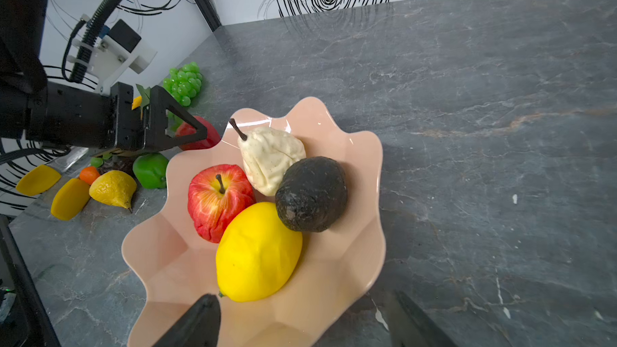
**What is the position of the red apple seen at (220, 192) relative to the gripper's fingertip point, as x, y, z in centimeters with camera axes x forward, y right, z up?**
(12.2, -7.7, 3.3)

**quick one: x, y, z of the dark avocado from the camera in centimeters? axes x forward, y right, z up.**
(16.2, 0.8, -1.2)

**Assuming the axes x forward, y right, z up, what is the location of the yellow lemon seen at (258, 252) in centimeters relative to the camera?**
(17.8, -3.4, -5.8)

